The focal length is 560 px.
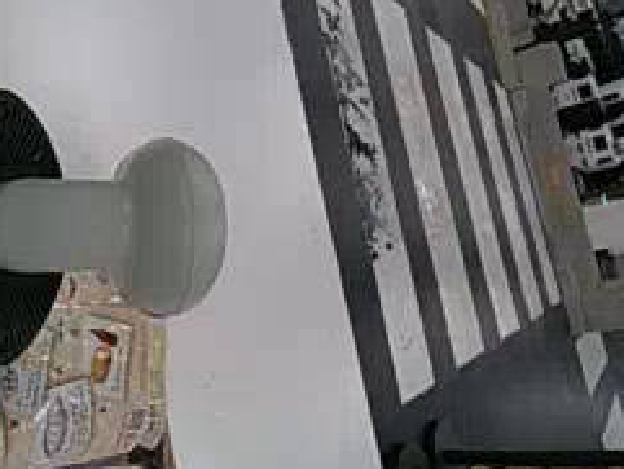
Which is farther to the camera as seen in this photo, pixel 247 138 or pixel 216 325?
pixel 247 138

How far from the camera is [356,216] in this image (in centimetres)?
246.2

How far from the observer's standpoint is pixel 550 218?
634.7 centimetres

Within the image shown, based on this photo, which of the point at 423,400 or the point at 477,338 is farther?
the point at 477,338

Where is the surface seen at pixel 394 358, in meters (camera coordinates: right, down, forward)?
(0.342, 0.529, 2.477)

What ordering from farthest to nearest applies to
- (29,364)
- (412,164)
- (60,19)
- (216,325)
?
(412,164) > (216,325) > (60,19) > (29,364)

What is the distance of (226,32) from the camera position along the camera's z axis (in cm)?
55.0

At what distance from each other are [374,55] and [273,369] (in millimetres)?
2862

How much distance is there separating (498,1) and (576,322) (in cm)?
346.6

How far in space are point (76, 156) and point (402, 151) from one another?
113.17 inches

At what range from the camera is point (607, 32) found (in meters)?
9.05

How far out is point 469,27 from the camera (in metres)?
5.42

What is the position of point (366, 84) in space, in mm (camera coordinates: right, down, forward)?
(268, -769, 2922)

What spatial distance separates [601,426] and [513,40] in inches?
165.35

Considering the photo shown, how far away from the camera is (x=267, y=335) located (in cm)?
49.5

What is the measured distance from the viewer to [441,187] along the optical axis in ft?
11.63

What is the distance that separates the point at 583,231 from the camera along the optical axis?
7.42m

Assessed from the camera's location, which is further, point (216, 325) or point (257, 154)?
point (257, 154)

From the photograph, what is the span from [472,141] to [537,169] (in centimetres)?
231.5

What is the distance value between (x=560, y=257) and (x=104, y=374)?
6.56 m

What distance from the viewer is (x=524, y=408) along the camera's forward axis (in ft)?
13.12

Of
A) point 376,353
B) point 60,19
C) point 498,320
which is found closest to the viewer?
point 60,19

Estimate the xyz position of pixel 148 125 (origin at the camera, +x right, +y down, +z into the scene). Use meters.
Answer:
(-0.128, -0.085, 0.426)
